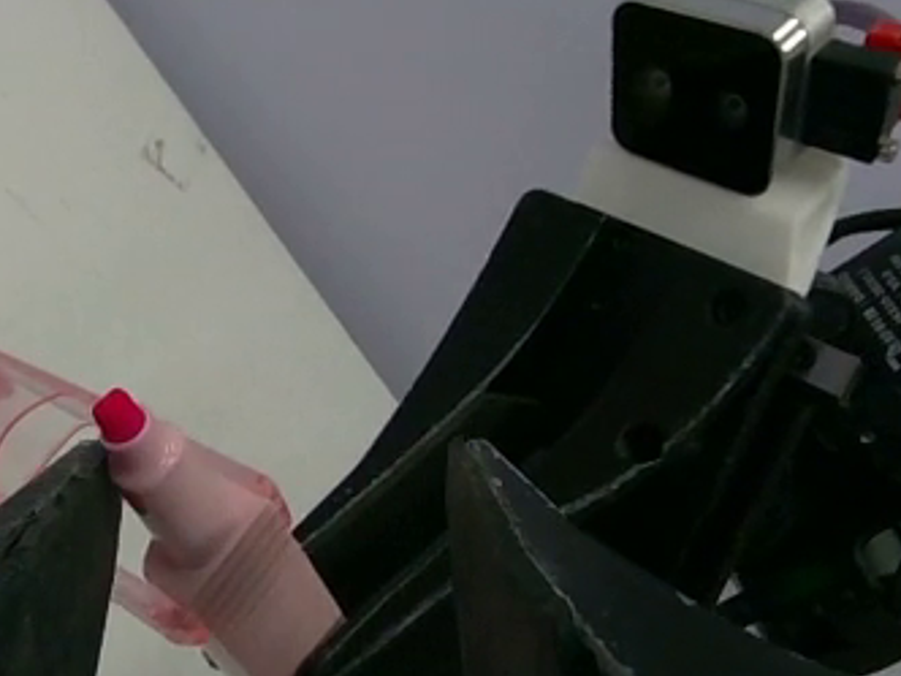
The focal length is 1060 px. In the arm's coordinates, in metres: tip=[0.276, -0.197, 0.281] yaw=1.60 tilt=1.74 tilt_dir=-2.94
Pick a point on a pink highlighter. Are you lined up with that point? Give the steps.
Pink highlighter: at (226, 555)
Going straight down, the gripper lands at: (260, 479)
Error right in the image ≈ 0.000 m
Error up in the image ≈ -0.009 m
Image right, in the arm's axes = (cos(yaw), sin(yaw)) = (cos(1.60), sin(1.60)) = (-0.029, 1.000)
Image up, in the arm's axes = (-sin(yaw), cos(yaw)) = (-1.000, -0.029)
Move = error right × image right + error up × image up = 0.000 × (-0.029, 1.000) + (-0.009) × (-1.000, -0.029) = (0.009, 0.000) m
Target = tip + move = (0.276, -0.197) + (0.009, 0.000) = (0.285, -0.197) m
Length of the move = √(0.009² + 0.000²) = 0.009 m
Lined up (within 0.02 m)? 0.009 < 0.02, so yes
